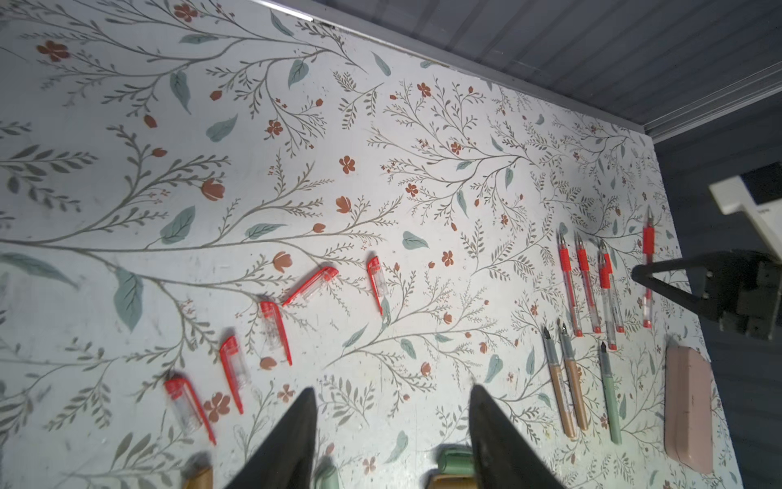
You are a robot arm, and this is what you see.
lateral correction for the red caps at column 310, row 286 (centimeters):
left: 6.8
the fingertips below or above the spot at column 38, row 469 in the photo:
above
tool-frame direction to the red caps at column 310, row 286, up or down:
down
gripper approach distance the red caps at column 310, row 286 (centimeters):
13.0
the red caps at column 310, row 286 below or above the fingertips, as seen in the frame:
above
